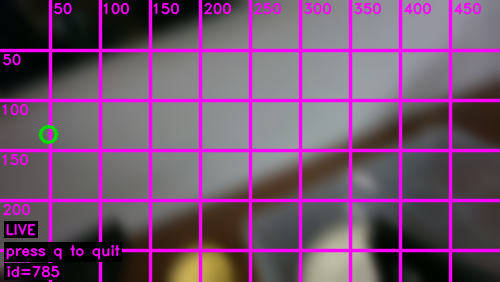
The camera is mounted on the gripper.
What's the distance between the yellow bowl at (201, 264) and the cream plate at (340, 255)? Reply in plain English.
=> roughly 25.4 cm
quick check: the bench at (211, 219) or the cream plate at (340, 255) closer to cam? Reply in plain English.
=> Looks like the cream plate.
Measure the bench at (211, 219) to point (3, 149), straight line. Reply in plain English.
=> It comes to 43.7 cm.
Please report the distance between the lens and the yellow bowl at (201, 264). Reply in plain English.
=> Roughly 48.0 cm.
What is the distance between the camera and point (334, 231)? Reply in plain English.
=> I'd estimate 41.4 cm.
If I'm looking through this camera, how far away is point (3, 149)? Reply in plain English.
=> Estimated at 48.2 cm.
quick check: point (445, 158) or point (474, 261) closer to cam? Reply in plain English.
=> Point (474, 261), I think.
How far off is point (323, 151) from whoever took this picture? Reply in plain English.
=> Approximately 66.9 cm.
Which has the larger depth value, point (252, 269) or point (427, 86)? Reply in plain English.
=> Point (427, 86), by depth.
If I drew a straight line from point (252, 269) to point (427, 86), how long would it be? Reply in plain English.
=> 61.4 cm or so.
